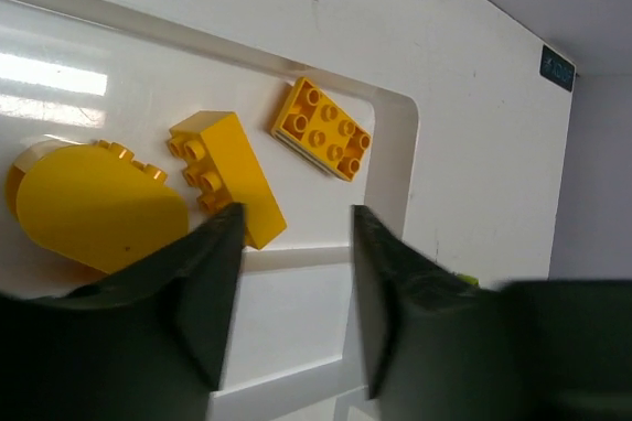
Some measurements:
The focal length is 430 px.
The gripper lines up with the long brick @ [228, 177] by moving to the left.
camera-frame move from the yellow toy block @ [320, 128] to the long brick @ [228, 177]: 4.1 cm left, 2.6 cm down and 4.8 cm back
